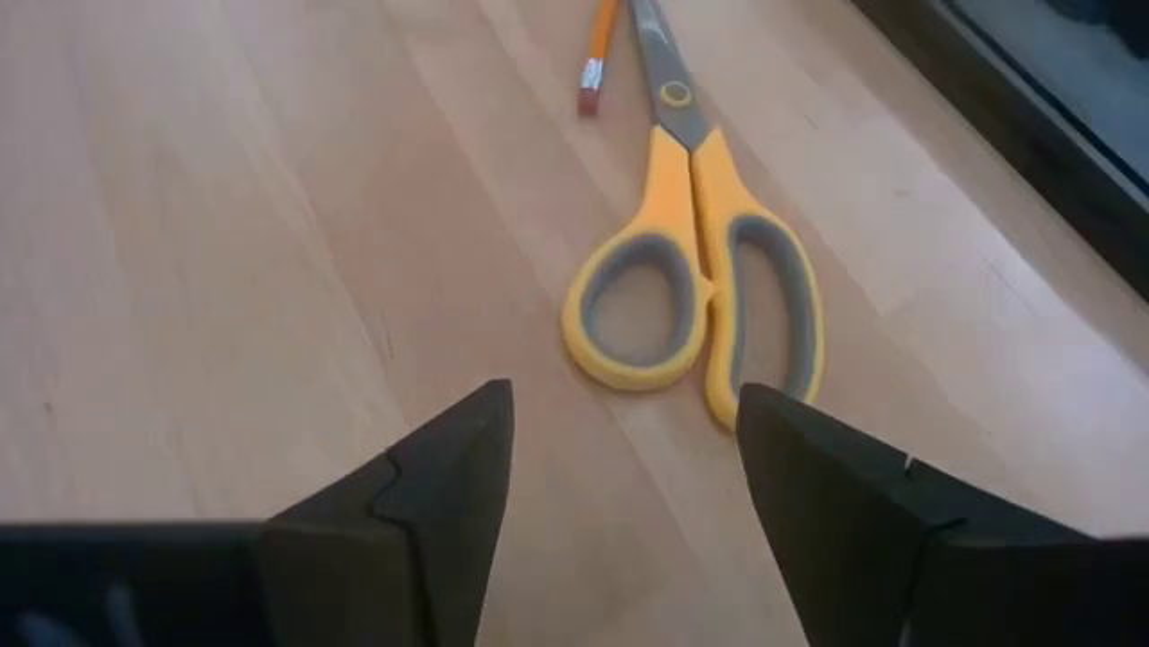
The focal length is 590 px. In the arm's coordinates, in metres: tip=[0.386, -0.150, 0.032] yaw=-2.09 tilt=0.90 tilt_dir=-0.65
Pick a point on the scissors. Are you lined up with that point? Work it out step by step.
Scissors: pixel (701, 203)
Spot straight below the gripper: (592, 479)
Offset right in the image ≈ 0.033 m
Offset up in the image ≈ 0.082 m
Image right, in the arm's axes = (cos(yaw), sin(yaw)) = (cos(-2.09), sin(-2.09)) = (-0.496, -0.868)
Image up, in the arm's axes = (-sin(yaw), cos(yaw)) = (0.868, -0.496)
Move = offset right · image right + offset up · image up = 0.033 · (-0.496, -0.868) + 0.082 · (0.868, -0.496) = (0.055, -0.069) m
Target = tip + move = (0.386, -0.150) + (0.055, -0.069) = (0.441, -0.219) m
Distance to move = √(0.055² + (-0.069)²) = 0.088 m
Lined up (within 0.02 m)? 0.088 ≥ 0.02, so no
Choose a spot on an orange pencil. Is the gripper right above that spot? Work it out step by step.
Orange pencil: pixel (593, 96)
Spot straight below the gripper: (592, 479)
Offset right in the image ≈ 0.000 m
Offset up in the image ≈ 0.125 m
Image right, in the arm's axes = (cos(yaw), sin(yaw)) = (cos(-2.09), sin(-2.09)) = (-0.496, -0.868)
Image up, in the arm's axes = (-sin(yaw), cos(yaw)) = (0.868, -0.496)
Move = offset right · image right + offset up · image up = 0.000 · (-0.496, -0.868) + 0.125 · (0.868, -0.496) = (0.108, -0.062) m
Target = tip + move = (0.386, -0.150) + (0.108, -0.062) = (0.494, -0.212) m
Distance to move = √(0.108² + (-0.062)²) = 0.125 m
Lined up (within 0.02 m)? 0.125 ≥ 0.02, so no
